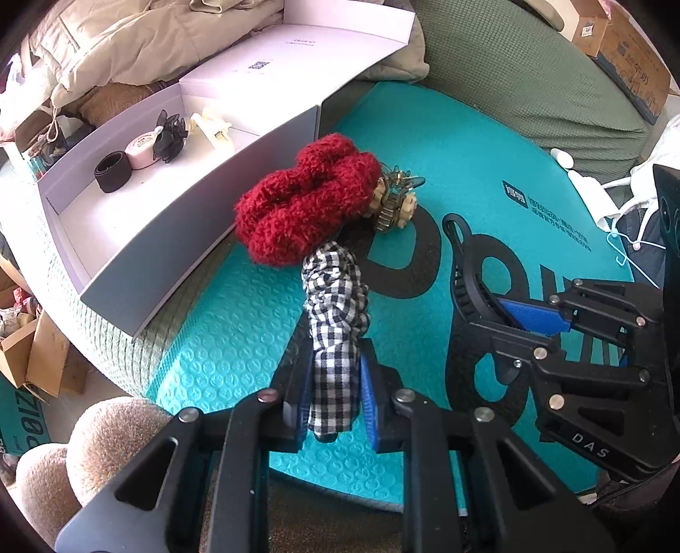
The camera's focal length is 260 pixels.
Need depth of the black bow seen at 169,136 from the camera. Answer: about 19.1 centimeters
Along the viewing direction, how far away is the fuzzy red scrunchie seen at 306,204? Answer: about 12.4 centimeters
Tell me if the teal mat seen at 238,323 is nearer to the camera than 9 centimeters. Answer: nope
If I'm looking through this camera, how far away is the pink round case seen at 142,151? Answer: about 19.1 centimeters
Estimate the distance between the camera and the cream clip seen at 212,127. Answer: about 20.1 centimeters
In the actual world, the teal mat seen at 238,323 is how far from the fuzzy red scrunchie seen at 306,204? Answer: about 7.9 centimeters
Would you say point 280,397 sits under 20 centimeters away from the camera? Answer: yep
